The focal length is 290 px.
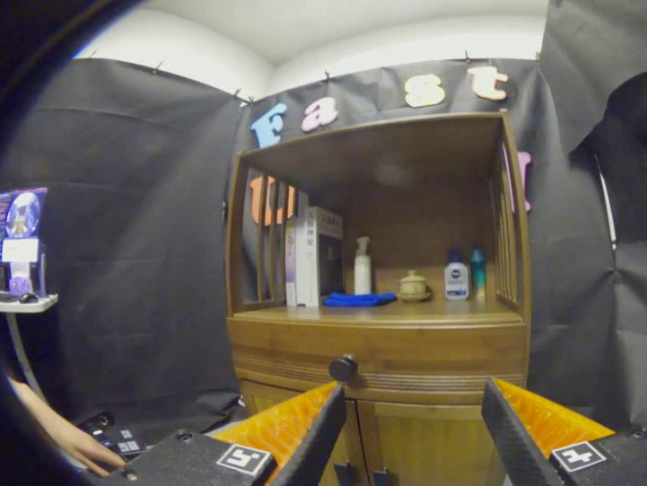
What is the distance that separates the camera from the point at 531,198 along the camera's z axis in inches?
33.73

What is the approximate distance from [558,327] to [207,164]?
1.80 m

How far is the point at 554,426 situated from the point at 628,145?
1.03 m

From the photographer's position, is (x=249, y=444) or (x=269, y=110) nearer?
(x=249, y=444)

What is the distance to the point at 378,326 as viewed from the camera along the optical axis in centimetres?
41.5

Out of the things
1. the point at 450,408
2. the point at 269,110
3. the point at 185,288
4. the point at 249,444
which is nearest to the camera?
the point at 249,444

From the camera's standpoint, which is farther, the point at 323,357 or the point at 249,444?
the point at 323,357

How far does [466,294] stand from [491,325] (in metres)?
0.33

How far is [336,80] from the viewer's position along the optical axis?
138.3 cm

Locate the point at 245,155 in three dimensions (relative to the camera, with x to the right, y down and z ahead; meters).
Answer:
(-0.193, -0.228, 0.625)

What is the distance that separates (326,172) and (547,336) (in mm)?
936

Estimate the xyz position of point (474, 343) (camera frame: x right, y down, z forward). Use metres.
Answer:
(0.204, 0.162, 0.340)

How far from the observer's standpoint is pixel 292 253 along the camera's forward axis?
2.421 feet

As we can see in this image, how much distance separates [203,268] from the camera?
1.37 metres

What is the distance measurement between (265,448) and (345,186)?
80.7 cm

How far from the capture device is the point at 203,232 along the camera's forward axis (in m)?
1.39

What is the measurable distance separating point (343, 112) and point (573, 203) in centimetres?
113.0

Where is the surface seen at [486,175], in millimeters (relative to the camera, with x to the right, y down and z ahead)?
(407, -214, 646)

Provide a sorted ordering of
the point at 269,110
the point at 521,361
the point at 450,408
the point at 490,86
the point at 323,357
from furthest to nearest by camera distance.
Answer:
the point at 269,110 > the point at 490,86 > the point at 323,357 > the point at 450,408 > the point at 521,361

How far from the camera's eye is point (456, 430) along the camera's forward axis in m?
0.32

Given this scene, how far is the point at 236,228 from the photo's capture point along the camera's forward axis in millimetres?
612

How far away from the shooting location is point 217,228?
146.6 cm

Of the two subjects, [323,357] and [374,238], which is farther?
[374,238]
